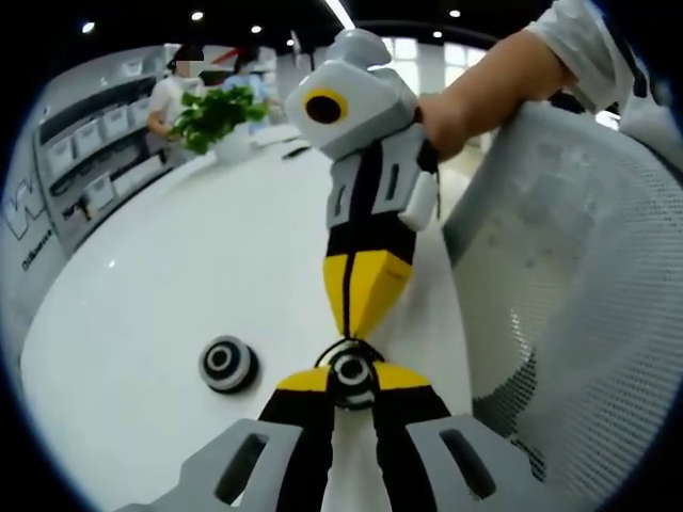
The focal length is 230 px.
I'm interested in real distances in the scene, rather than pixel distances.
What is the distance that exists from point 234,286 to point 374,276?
0.158 metres

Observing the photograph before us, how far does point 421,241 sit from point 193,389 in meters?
0.259

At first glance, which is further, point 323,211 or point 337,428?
point 323,211

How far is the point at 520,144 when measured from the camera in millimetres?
159

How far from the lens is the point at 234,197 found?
38.4 centimetres

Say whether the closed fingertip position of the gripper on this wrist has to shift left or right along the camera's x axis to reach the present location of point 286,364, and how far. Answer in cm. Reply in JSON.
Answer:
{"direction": "left", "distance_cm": 4.7}

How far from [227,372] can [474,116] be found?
295 mm

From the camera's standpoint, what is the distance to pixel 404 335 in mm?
157

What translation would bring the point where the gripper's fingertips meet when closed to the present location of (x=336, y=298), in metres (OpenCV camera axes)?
(-0.011, -0.038, 0.013)

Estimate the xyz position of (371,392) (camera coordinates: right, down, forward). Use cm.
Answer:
(1.3, 7.3, 11.2)

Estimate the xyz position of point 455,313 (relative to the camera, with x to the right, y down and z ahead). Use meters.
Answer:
(0.086, 0.041, 0.166)

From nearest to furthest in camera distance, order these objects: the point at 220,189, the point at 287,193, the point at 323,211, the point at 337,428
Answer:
the point at 337,428
the point at 323,211
the point at 287,193
the point at 220,189

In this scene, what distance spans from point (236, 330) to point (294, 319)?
51 mm

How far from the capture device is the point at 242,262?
9.13 inches

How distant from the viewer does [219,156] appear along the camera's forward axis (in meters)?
0.638

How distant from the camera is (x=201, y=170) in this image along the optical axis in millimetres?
687

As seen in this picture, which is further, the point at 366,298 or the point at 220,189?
the point at 220,189

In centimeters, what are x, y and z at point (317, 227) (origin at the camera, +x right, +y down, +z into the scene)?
(-3.8, -4.2, 27.3)

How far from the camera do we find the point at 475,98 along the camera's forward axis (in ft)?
0.497

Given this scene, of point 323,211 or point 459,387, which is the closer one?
point 459,387

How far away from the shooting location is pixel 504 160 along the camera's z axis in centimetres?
18.4

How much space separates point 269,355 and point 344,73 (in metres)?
0.190

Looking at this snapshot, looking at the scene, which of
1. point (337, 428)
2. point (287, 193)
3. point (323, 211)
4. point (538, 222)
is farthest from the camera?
point (287, 193)

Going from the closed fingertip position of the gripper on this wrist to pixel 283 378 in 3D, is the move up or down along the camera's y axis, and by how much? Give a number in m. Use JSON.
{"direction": "down", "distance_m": 0.021}

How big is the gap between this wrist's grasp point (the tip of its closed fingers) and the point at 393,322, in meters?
0.060

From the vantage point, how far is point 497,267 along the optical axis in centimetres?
18.9

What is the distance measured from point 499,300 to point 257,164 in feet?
2.058
